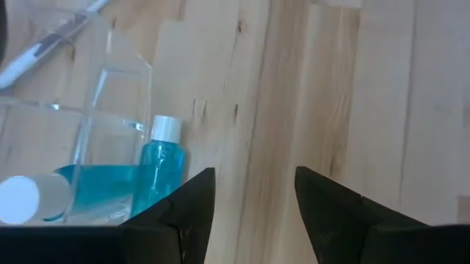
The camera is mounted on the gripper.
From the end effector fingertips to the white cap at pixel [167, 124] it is 104 mm.
